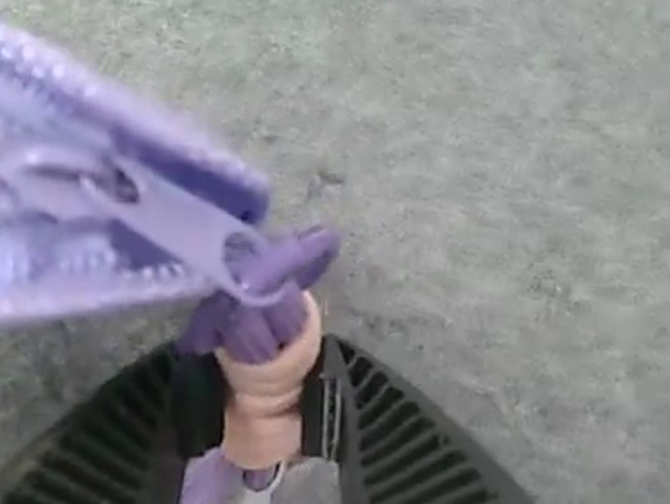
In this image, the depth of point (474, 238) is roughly 30.0 centimetres.
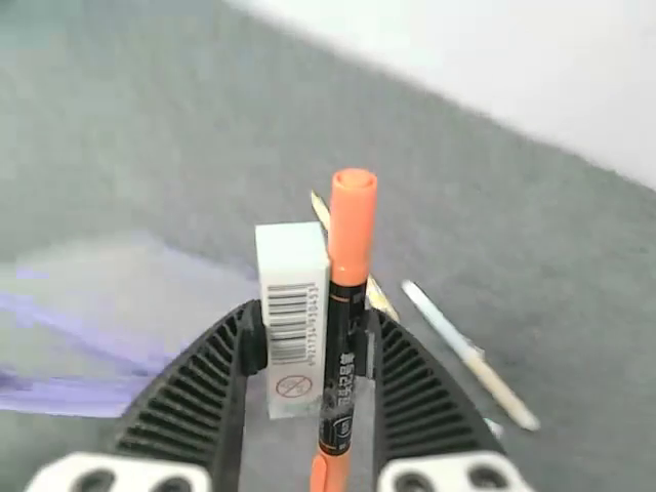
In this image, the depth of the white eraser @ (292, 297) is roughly 11.9 centimetres.
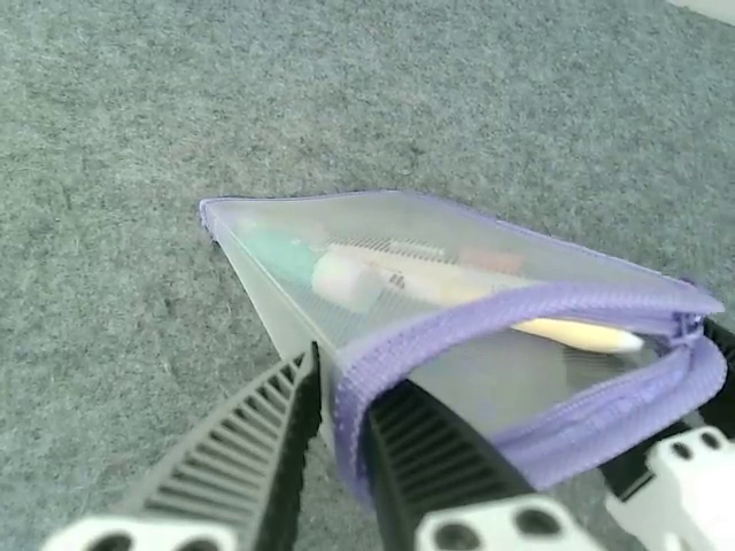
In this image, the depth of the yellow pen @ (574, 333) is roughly 14.0 centimetres.
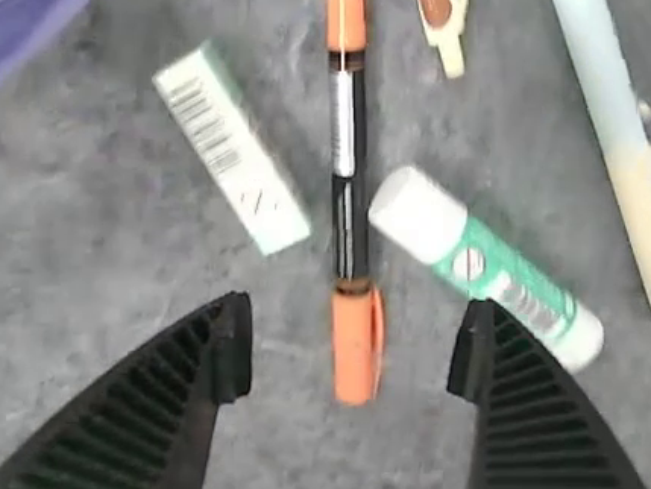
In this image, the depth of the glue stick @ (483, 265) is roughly 20.9 centimetres.
